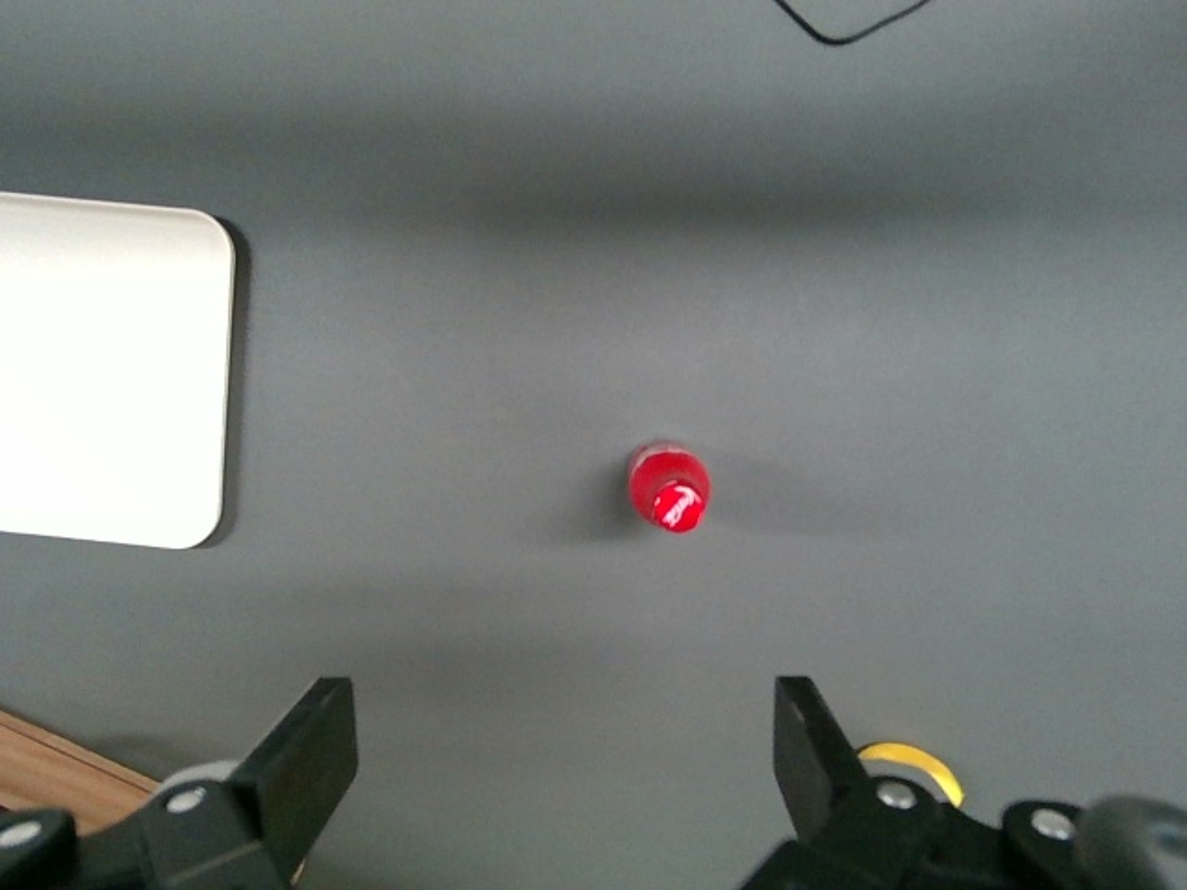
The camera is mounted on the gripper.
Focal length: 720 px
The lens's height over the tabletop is 58.0 cm.
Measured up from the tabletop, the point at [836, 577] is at 0.0 cm.
